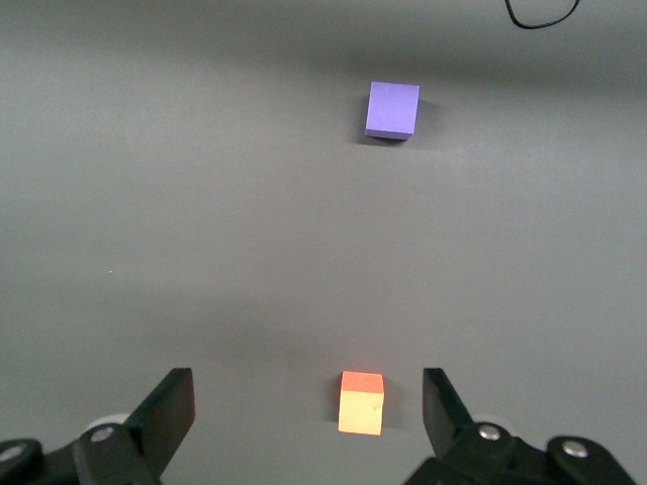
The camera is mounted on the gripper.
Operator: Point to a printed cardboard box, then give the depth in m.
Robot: not in frame
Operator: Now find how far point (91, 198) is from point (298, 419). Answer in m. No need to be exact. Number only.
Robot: 0.48
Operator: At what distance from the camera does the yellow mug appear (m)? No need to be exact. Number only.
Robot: not in view
